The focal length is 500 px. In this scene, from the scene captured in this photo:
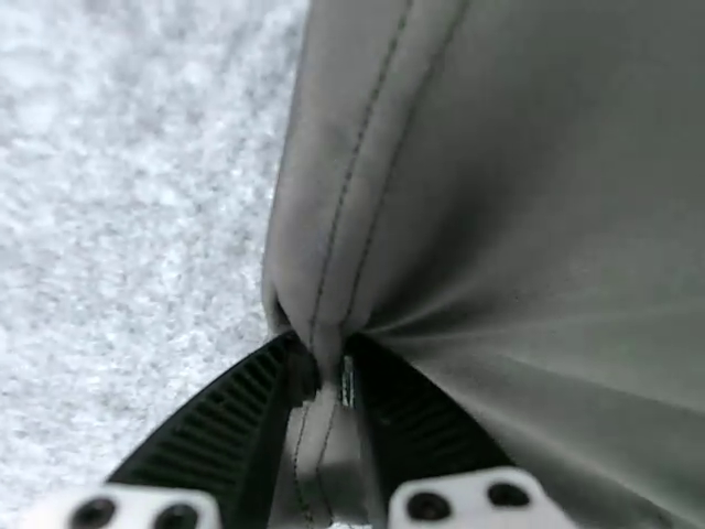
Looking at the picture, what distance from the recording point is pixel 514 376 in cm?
12.8

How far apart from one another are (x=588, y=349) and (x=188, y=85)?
0.105 m

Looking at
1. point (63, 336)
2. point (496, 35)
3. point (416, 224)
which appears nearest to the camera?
point (496, 35)

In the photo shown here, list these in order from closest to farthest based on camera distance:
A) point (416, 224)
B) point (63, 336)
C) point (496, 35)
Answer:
point (496, 35)
point (416, 224)
point (63, 336)

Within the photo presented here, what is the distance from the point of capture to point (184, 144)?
0.283 feet

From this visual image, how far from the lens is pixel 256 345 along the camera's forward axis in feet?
0.393

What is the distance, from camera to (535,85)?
0.079 meters

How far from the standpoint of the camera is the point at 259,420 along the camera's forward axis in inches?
3.73

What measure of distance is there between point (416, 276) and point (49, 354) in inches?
3.57

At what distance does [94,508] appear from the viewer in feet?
0.241

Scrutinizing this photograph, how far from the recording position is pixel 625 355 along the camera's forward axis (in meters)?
0.120

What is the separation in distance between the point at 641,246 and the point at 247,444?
84 mm

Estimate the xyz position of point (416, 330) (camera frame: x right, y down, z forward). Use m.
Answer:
(0.018, 0.017, 0.119)

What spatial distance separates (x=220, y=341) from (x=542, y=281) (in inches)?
2.93

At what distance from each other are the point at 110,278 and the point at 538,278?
0.296ft

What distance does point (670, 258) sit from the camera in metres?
0.100

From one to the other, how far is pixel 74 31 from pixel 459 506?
8.9cm

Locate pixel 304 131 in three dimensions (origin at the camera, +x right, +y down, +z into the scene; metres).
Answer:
(-0.006, -0.021, 0.084)

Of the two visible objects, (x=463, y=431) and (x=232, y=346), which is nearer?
(x=463, y=431)

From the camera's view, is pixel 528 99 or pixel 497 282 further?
pixel 497 282

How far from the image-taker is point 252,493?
8.5 centimetres

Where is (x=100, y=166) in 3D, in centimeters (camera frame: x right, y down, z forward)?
(-4.2, -1.6, 8.9)
